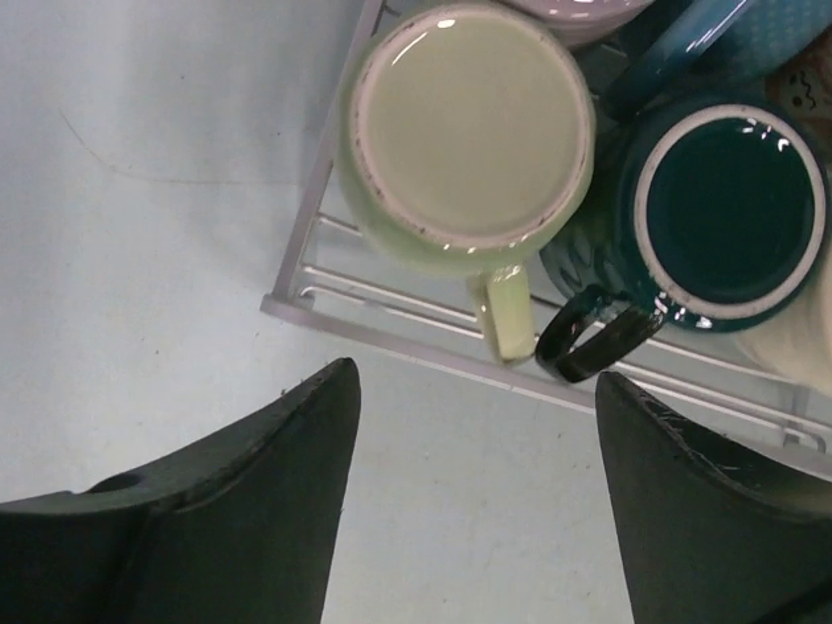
Operator: If I'm facing the camera, should I look to my left or right of the dark teal mug at [728, 198] to find the glossy pale green mug at [471, 126]?
Robot: right
Operator: After a left-right flip of the image, is the dark teal mug at [728, 198] to the right or left of the glossy pale green mug at [471, 126]?
Robot: left
